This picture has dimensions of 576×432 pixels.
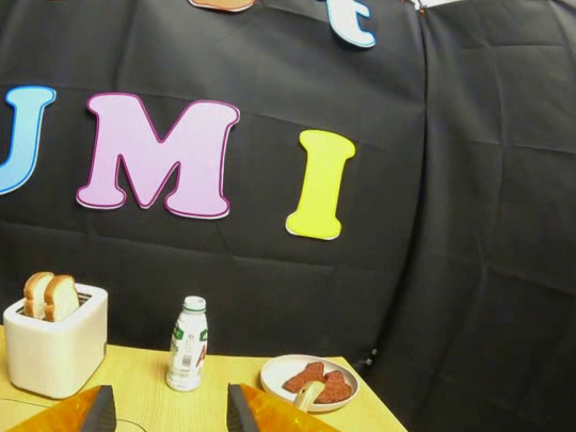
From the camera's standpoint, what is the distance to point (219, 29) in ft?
2.646

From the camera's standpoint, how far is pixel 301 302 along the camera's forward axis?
0.919 metres

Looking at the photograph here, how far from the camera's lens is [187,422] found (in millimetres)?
436

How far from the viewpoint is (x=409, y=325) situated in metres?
0.994

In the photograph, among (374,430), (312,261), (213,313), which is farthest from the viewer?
(312,261)

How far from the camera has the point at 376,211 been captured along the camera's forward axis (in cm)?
100.8

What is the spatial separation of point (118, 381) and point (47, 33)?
96.6cm

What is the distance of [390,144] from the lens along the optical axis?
1.030 meters

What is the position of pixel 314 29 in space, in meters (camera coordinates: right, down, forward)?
(0.132, -0.644, 0.926)

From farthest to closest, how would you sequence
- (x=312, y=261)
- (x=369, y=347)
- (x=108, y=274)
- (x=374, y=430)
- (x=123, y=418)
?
(x=369, y=347) → (x=312, y=261) → (x=108, y=274) → (x=374, y=430) → (x=123, y=418)

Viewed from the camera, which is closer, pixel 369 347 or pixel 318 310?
pixel 318 310

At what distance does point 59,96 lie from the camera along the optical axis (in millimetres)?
644

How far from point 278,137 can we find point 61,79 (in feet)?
1.893

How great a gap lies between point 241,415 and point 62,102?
2.759ft

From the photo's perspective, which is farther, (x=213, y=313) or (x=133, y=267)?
(x=213, y=313)

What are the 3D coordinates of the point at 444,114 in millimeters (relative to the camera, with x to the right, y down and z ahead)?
(570, -387, 1065)

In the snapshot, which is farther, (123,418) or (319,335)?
(319,335)

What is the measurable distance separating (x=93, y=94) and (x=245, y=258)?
59.9 centimetres

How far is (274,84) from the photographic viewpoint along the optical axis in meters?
0.869

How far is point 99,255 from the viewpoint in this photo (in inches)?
27.62

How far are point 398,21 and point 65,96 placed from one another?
3.898 ft

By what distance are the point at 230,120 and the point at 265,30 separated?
0.349m

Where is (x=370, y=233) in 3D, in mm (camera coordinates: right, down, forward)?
(249, 53, 1003)
